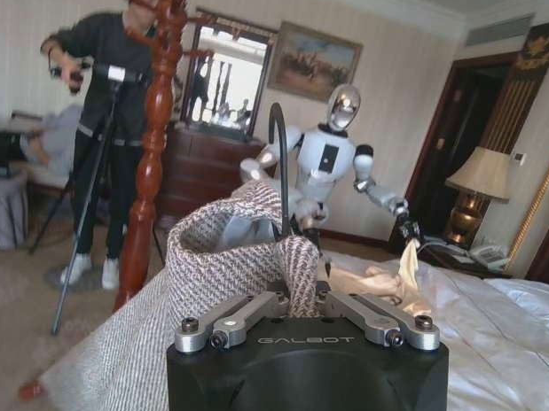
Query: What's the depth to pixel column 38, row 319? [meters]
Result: Approximately 1.71 m
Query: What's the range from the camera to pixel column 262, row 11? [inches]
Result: Approximately 125 in
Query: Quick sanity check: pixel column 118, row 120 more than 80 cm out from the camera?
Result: Yes
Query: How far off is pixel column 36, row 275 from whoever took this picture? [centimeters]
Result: Approximately 202 cm
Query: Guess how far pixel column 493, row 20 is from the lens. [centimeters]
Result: Approximately 304 cm
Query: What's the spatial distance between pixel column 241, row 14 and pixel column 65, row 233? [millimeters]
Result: Approximately 2382 mm
